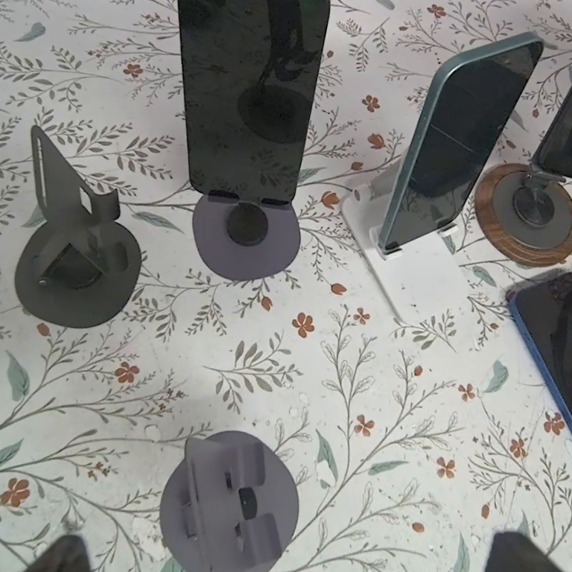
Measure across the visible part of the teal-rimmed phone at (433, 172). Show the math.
True size: about 15.0 cm
Endpoints: (392, 252), (501, 40)
Size in pixels = sqrt((501 - 392)^2 + (252 - 40)^2) = 238 px
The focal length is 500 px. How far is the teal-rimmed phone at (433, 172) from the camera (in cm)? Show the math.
Depth = focal length * true size / size in pixels = 500 * 15.0 / 238 = 31.5 cm
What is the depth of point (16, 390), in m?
0.326
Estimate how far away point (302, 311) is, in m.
0.374
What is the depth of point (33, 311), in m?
0.344
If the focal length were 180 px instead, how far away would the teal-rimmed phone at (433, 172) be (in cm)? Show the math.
Depth = focal length * true size / size in pixels = 180 * 15.0 / 238 = 11.3 cm
